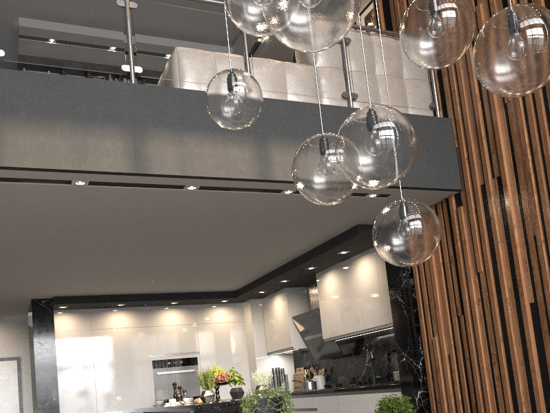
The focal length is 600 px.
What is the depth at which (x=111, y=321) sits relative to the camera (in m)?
8.10

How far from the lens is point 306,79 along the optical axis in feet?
15.5

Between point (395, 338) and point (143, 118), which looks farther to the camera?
point (395, 338)

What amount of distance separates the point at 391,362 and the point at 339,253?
4.53 feet

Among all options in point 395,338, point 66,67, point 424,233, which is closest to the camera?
point 424,233

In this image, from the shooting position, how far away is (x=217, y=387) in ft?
18.8

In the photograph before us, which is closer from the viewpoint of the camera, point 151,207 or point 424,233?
point 424,233

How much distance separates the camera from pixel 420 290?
5.36 metres

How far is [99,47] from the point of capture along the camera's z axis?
413 centimetres

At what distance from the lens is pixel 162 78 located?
13.9 feet

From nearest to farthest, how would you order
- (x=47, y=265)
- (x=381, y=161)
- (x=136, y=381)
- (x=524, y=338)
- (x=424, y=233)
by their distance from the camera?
(x=381, y=161) < (x=424, y=233) < (x=524, y=338) < (x=47, y=265) < (x=136, y=381)

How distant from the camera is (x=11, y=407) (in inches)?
321

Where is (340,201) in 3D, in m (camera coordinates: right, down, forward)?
(0.22, -0.01, 2.08)

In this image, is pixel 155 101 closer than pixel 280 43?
Yes

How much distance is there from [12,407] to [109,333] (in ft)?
6.07

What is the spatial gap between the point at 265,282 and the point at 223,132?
11.8 feet

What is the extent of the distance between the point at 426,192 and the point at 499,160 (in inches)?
23.5

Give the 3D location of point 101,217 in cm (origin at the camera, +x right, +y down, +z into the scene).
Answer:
(-132, 9, 465)

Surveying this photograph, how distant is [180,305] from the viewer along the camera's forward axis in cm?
855

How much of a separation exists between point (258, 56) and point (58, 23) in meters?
1.36

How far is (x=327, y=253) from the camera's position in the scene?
20.5 ft

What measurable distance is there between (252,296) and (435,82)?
423 cm

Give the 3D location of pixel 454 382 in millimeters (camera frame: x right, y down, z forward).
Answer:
(1497, 1445, 4854)
